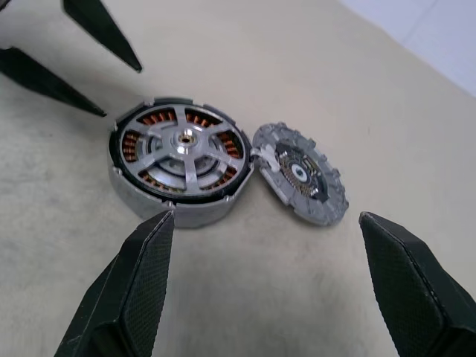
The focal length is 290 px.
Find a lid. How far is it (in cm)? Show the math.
Location: (298, 171)
Opposite edges: (261, 126), (338, 221)
Size in the image = sqrt((338 - 261)^2 + (221 - 126)^2) = 122 px
Actual size: about 8.7 cm
Distance from the camera = focal length * actual size / size in the image = 290 * 8.7 / 122 = 20.7 cm
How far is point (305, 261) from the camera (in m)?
0.18
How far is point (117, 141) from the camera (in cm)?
16.9
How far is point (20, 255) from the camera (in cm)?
13.4
